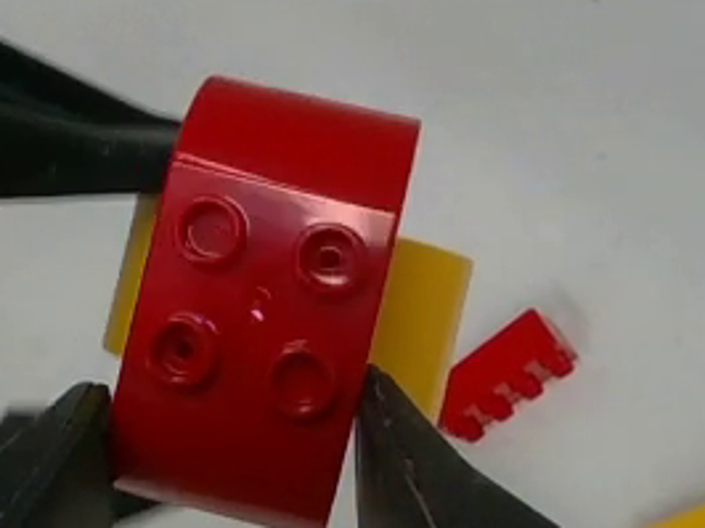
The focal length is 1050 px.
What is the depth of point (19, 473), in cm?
10.6
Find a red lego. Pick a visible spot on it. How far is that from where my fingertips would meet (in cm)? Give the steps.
Where the fingertips would meet: at (236, 400), depth ≈ 14.9 cm
Red lego: at (282, 197), depth ≈ 13.9 cm
Forward = object depth - fingertip depth = 13.9 - 14.9 = -1.0 cm
Right of the fingertips ≈ 0.6 cm
Down from the fingertips ≈ -2.8 cm
Distance = sqrt(forward^2 + right^2 + down^2) = sqrt((-1.0)^2 + 0.6^2 + (-2.8)^2) = 3.0 cm
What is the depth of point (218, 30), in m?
0.618
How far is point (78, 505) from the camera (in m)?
0.115
